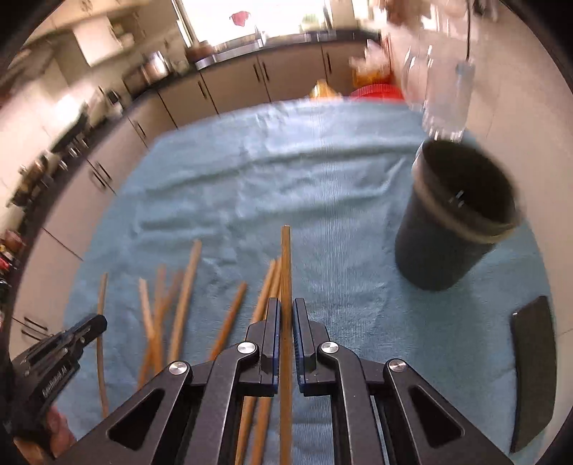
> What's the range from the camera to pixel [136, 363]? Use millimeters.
168 mm
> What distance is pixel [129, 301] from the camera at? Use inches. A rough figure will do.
8 in
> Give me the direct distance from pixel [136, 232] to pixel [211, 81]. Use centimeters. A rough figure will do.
128 cm
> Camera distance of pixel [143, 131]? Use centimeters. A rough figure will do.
101 cm
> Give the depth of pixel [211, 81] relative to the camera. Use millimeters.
1029 mm
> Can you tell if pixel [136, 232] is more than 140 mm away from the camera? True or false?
true
